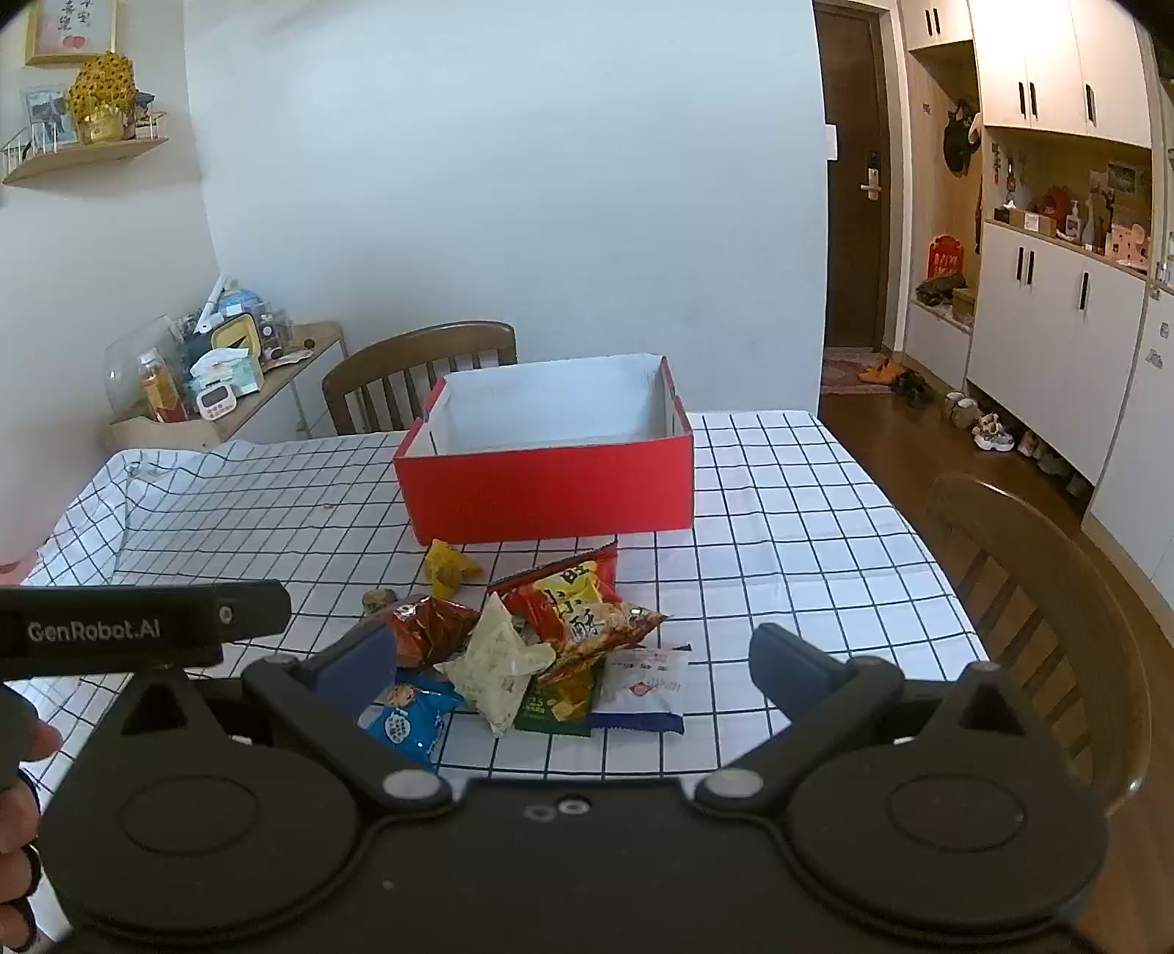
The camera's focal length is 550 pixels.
The red cardboard box at (621, 478) measures 275 millimetres across.
Between the blue packet at (405, 717) and the red cardboard box at (621, 478), the one more in the foreground is the blue packet.
Going straight from the blue packet at (405, 717) to the red cardboard box at (621, 478) covers 281 millimetres.
